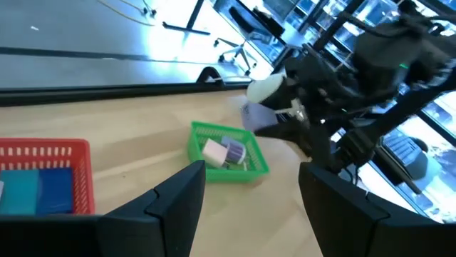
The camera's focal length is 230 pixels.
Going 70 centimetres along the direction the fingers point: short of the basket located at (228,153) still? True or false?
false

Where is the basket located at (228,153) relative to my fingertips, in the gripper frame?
Move 0.015 metres to the left, 0.136 metres down and 0.303 metres forward.

